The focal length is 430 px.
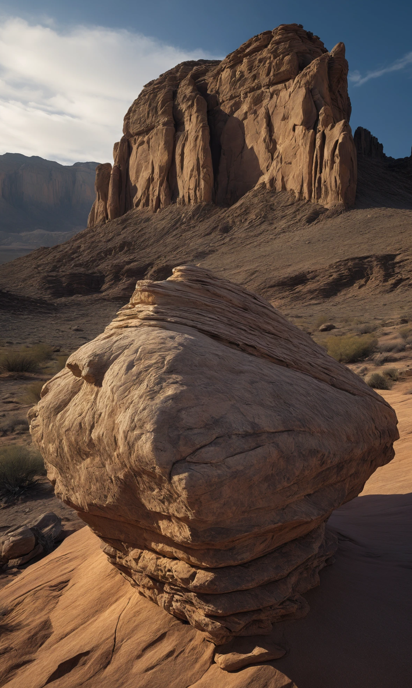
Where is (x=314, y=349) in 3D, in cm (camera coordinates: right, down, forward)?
(113, 6, 446)

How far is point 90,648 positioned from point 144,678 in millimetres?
527

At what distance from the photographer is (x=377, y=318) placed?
738 inches

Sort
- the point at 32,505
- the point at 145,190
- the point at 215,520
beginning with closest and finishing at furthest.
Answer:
the point at 215,520
the point at 32,505
the point at 145,190

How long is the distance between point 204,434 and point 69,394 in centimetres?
152

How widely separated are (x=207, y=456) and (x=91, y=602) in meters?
2.16

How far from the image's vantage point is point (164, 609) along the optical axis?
291cm

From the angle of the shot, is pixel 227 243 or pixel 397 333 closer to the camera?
pixel 397 333

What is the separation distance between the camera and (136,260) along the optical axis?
4045cm

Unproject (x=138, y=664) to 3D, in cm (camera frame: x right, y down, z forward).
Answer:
(-43, 203, 271)

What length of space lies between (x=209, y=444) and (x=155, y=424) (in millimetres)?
309

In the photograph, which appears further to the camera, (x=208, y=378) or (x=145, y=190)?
(x=145, y=190)

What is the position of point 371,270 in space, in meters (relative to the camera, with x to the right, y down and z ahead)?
(10.11, -4.48, 26.17)

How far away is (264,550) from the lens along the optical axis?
8.52 feet

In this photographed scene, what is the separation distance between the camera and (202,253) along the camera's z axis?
120ft

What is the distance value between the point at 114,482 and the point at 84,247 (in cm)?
4679

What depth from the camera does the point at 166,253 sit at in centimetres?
3894

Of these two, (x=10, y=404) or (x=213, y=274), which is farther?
(x=10, y=404)

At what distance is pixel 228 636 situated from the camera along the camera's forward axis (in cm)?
259

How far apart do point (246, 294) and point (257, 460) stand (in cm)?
236

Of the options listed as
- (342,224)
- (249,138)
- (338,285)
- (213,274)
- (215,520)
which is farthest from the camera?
(249,138)

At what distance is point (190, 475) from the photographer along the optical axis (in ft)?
7.18

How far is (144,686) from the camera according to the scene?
2580mm
